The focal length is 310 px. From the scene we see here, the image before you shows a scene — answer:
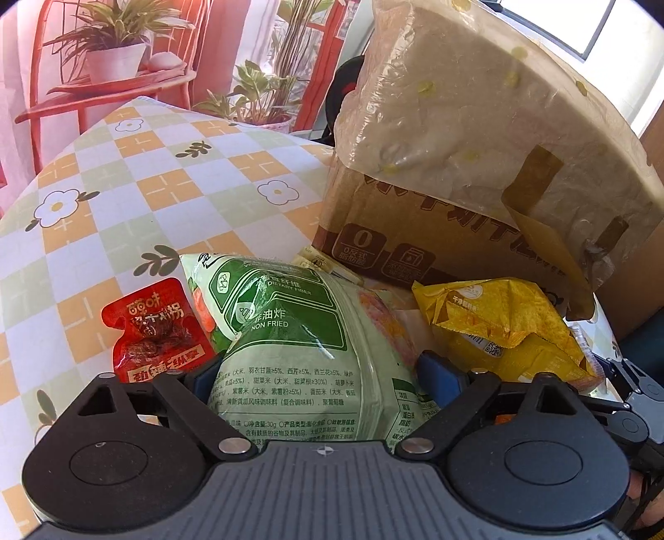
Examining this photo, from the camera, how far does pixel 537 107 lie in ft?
0.436

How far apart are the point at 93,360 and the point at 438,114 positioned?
10.48 inches

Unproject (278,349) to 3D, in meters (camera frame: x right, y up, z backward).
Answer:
(-0.016, -0.023, -0.104)

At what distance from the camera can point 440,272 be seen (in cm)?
25.4

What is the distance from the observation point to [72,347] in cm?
15.6

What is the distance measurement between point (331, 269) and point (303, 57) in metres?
0.850

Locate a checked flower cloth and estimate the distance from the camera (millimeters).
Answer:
(124, 187), 254 millimeters

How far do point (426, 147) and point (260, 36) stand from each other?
764 millimetres

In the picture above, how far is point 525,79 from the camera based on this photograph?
123 millimetres

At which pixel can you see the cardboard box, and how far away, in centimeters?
(477, 166), 17.4 centimeters

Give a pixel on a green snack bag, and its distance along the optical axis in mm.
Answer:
(299, 336), 109 mm

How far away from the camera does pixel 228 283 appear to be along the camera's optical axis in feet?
0.451

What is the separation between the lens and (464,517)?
38 mm

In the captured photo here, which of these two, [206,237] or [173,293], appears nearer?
[173,293]

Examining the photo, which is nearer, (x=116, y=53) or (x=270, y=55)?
(x=116, y=53)

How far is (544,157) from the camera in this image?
156 millimetres

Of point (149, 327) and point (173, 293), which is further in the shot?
point (173, 293)

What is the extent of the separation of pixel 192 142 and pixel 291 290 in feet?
1.009

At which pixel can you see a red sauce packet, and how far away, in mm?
(155, 332), 177 mm

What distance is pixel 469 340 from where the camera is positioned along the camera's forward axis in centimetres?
15.7

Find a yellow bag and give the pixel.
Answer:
[502, 328]

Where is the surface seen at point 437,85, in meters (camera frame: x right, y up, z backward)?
(0.063, 0.111, -0.143)
